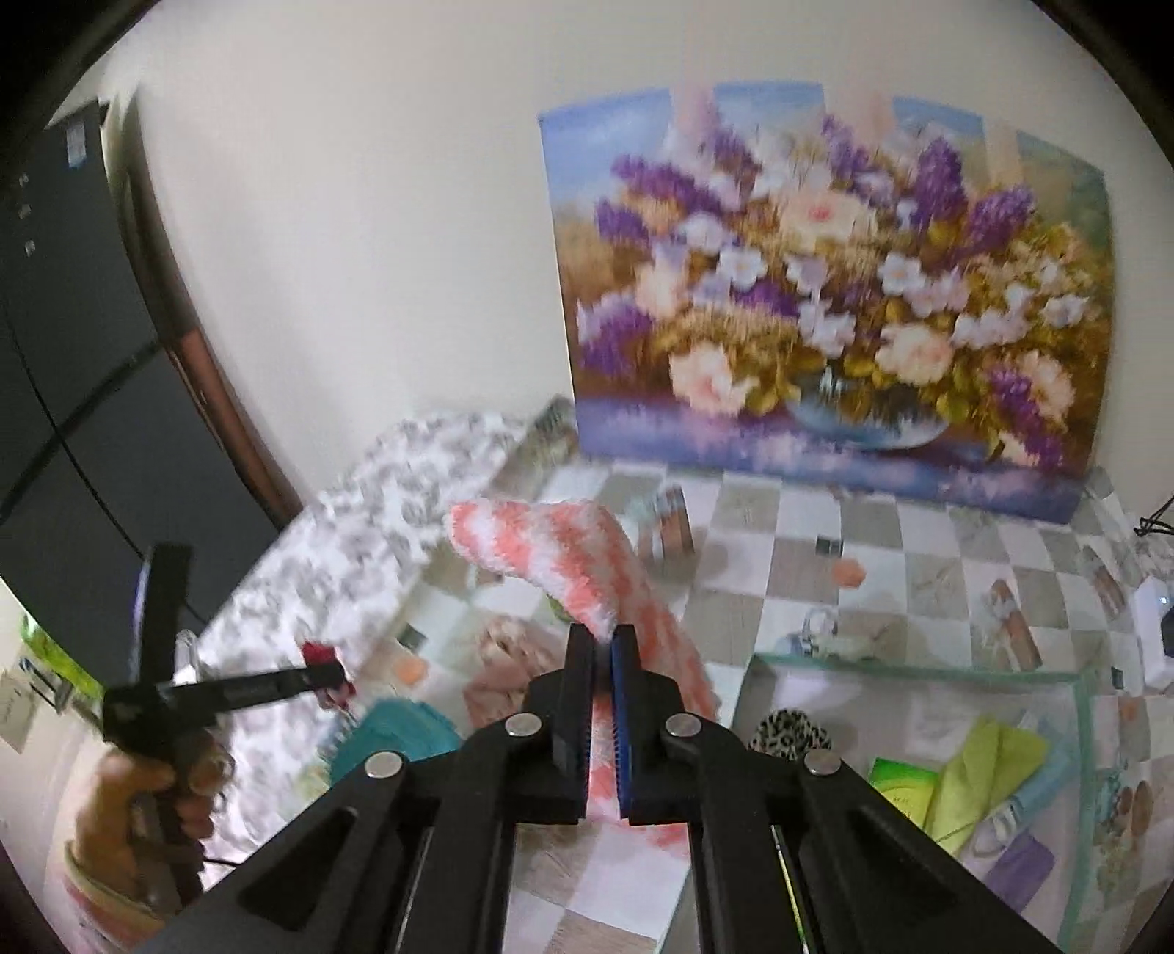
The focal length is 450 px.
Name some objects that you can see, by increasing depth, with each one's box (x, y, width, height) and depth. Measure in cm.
- black and white scrunchie: [748, 709, 83, 51], 23.0 cm
- purple object: [712, 128, 48, 49], 28.6 cm
- purple object: [612, 156, 111, 60], 32.6 cm
- purple object: [733, 279, 66, 38], 35.0 cm
- purple object: [595, 199, 54, 48], 36.6 cm
- purple object: [581, 302, 72, 76], 44.6 cm

